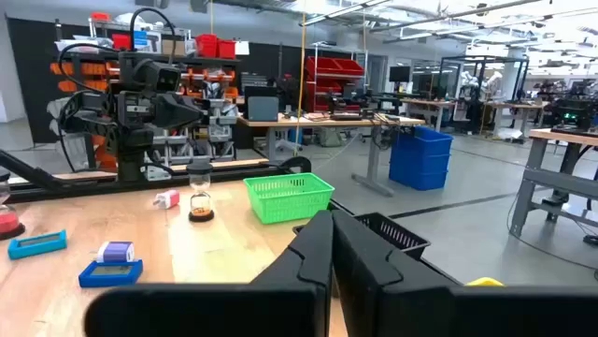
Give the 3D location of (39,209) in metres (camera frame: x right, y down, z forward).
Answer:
(-0.497, 0.075, 0.569)

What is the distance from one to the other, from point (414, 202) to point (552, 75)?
4391 mm

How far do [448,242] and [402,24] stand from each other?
14.063 ft

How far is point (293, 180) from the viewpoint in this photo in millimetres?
655

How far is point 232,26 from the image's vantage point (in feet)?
15.665

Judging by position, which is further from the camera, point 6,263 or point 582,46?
point 582,46

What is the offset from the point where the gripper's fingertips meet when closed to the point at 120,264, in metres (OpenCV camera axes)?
(-0.249, 0.107, 0.287)

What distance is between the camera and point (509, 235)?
2.338m

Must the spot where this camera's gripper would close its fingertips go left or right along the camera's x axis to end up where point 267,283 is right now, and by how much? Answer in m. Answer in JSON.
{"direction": "left", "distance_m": 0.017}

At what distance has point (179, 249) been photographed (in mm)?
459

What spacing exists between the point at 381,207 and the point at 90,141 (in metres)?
2.492

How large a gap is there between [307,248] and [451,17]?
19.391 ft

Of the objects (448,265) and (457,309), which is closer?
(457,309)

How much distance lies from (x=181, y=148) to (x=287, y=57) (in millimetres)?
3073

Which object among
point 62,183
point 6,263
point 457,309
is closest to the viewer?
point 457,309

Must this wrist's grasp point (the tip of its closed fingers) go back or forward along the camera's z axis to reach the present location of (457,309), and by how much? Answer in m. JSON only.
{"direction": "back", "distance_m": 0.074}

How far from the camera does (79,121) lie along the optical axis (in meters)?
0.734

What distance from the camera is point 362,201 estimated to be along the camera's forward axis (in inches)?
114.42

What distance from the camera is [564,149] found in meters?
2.510

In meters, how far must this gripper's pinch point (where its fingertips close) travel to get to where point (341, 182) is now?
3.350

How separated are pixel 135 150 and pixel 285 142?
342.6 centimetres

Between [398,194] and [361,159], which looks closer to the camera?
[398,194]

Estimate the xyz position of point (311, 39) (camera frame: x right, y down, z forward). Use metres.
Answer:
(0.195, -2.240, 5.193)

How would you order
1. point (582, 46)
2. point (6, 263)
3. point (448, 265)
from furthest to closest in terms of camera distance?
point (582, 46), point (448, 265), point (6, 263)

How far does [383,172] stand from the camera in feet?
12.292

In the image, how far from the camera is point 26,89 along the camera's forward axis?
136.70 inches

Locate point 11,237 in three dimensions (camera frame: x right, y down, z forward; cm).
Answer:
(-45.1, 10.5, 46.8)
